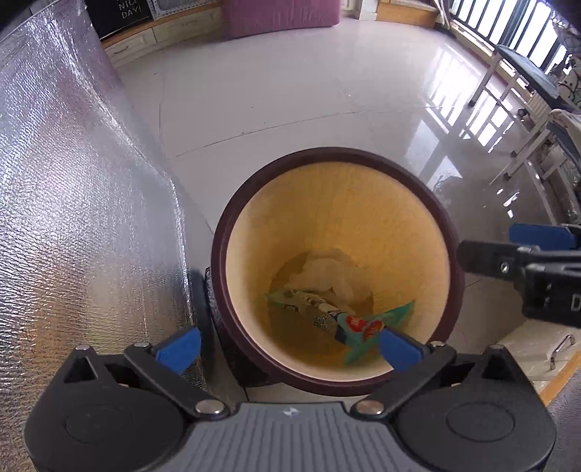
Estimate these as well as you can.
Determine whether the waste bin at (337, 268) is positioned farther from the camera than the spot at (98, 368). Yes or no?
Yes
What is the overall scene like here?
This is an indoor space with a shiny, pale tiled floor, seen from above past a gripper. An open bin holding a little litter stands next to a silvery, textured surface. Chair or stool legs and bright reflections can be seen toward the upper right.
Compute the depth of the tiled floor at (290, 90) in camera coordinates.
The depth is 39.2 inches.
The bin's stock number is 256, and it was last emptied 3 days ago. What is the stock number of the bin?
256
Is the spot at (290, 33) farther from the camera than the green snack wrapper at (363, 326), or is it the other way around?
The spot at (290, 33), by depth.
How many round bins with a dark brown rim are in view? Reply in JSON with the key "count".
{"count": 1}
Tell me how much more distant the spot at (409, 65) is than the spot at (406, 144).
Roughly 8.2 inches farther from the camera.
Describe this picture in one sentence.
A black gripper with blue parts is held over an open round bin with a yellowish inside and some wrappers at the bottom.
